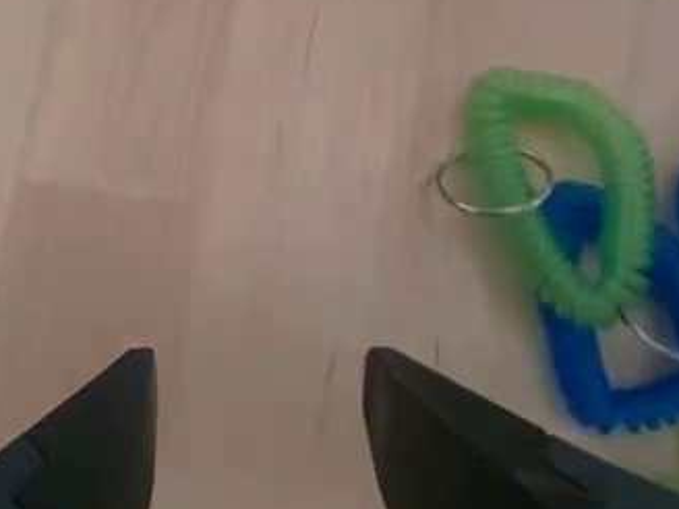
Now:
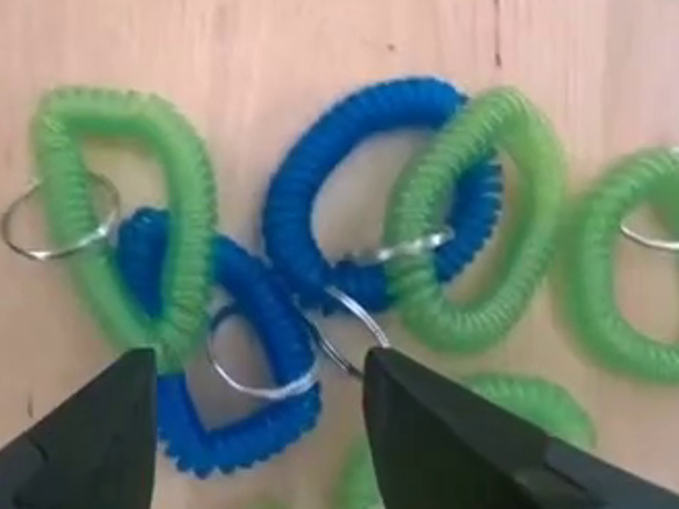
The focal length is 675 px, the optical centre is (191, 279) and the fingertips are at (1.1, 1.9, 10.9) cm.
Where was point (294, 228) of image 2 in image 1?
out of view
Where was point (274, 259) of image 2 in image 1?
out of view
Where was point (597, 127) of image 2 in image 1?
out of view
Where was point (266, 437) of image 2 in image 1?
[678, 402]
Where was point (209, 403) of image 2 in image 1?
[619, 364]
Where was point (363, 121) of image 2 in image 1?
out of view
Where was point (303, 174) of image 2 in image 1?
out of view
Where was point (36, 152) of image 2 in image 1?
[465, 123]
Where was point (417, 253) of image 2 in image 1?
out of view
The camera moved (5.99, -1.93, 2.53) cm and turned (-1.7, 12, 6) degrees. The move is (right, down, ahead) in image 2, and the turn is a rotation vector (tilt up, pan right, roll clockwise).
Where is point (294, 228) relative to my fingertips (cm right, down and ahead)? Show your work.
Same point in image 1: out of view, so can't triangulate
Depth by eye: about 13.8 cm
Right of the camera = (x - centre x) * depth / focal length = (294 - 191) * 13.8 / 675 = 2.1 cm
Down from the camera = (y - centre y) * depth / focal length = (228 - 279) * 13.8 / 675 = -1.0 cm
Offset = (right, down, depth) - fingertips = (2.1, -1.0, 13.8) - (1.1, 1.9, 10.9) = (1.0, -2.9, 2.9) cm
If I closed now, would that point be between the fingertips? no
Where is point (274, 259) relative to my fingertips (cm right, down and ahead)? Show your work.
Same point in image 1: out of view, so can't triangulate
Depth by eye: about 13.9 cm
Right of the camera = (x - centre x) * depth / focal length = (274 - 191) * 13.9 / 675 = 1.7 cm
Down from the camera = (y - centre y) * depth / focal length = (259 - 279) * 13.9 / 675 = -0.4 cm
Offset = (right, down, depth) - fingertips = (1.7, -0.4, 13.9) - (1.1, 1.9, 10.9) = (0.6, -2.3, 3.0) cm
If I closed now, would that point be between the fingertips? no
